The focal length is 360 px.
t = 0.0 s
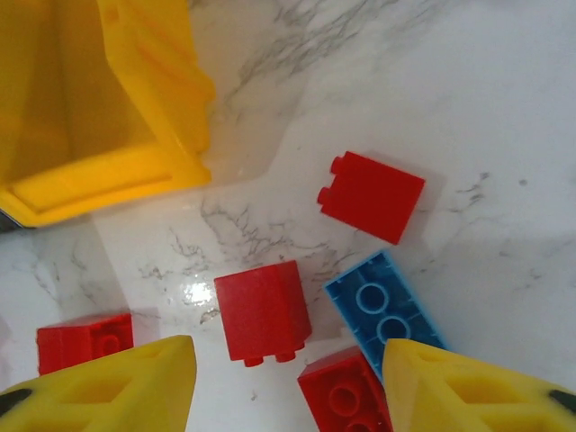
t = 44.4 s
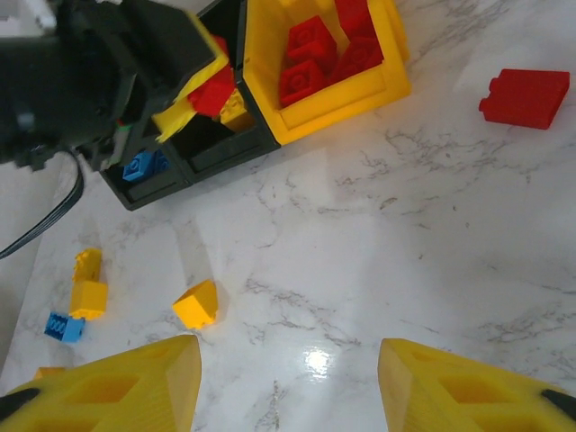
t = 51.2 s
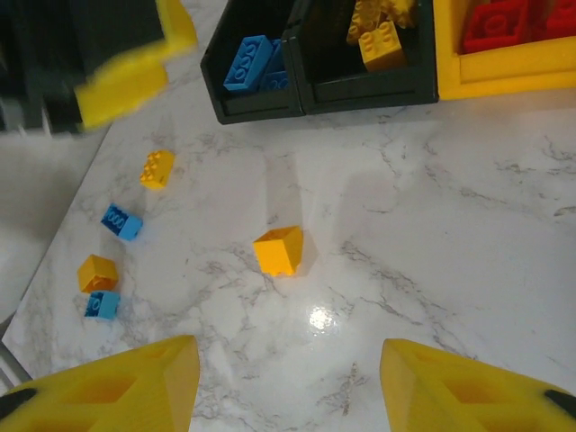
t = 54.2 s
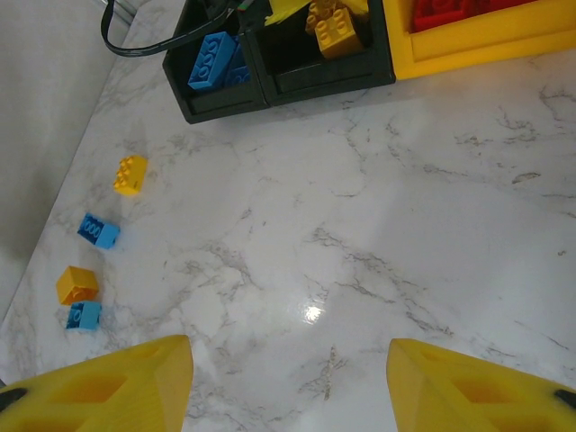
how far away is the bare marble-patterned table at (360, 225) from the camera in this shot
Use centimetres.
~26.9 centimeters
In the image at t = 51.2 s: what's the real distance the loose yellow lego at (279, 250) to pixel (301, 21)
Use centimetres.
~19.8 centimeters
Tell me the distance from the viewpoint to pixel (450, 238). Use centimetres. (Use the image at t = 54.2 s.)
~22.9 centimeters
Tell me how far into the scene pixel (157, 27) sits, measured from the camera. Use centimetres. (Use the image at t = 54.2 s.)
~62.9 centimeters
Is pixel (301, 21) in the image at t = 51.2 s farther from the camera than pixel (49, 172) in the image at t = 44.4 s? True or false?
false
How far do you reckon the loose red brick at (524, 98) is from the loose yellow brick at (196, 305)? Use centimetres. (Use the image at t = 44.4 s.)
~29.9 centimeters
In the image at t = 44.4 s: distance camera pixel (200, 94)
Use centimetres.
~25.2 centimeters
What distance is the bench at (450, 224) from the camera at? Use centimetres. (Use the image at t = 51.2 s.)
~24.8 centimeters
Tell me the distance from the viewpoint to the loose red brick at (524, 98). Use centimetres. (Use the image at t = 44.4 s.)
~22.1 centimeters
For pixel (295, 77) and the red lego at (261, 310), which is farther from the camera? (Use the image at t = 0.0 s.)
pixel (295, 77)
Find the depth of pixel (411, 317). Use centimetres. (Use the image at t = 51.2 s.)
~23.8 centimeters
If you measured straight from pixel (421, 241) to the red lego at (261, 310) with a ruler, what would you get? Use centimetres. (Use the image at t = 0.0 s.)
~8.1 centimeters
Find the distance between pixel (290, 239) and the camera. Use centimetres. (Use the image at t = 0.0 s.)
~18.7 centimeters
